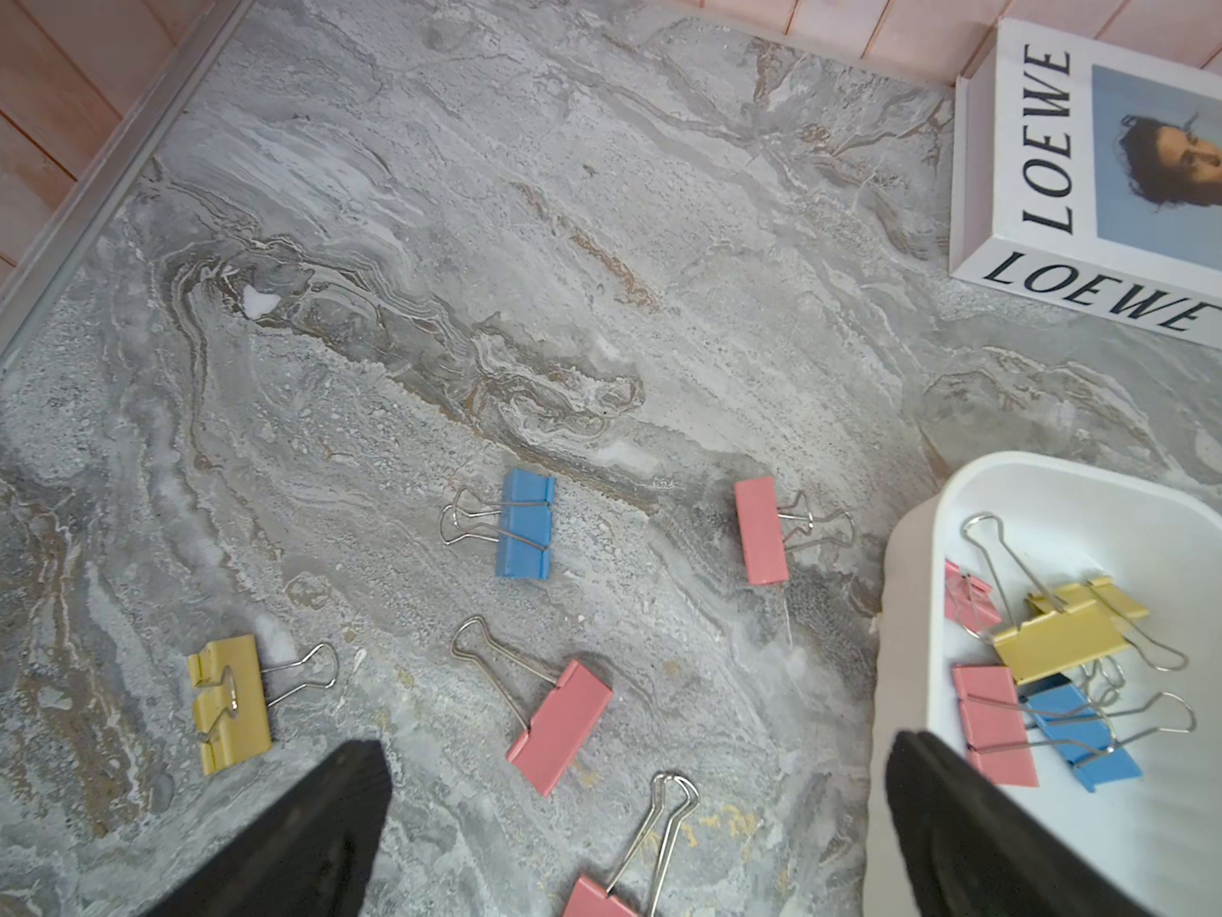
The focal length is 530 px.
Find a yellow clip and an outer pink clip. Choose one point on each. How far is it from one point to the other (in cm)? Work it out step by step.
Yellow clip: at (230, 710), depth ≈ 22.7 cm
Outer pink clip: at (568, 713), depth ≈ 24.7 cm
Offset across the image ≈ 14.2 cm
Depth offset = 24.7 − 22.7 = 2.0 cm
Straight-line distance = √(offset across the image² + depth offset²) = √(14.2² + 2.0²) = 14.3 cm
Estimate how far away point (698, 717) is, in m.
0.263
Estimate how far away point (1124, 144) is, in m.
0.335
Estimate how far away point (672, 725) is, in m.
0.261
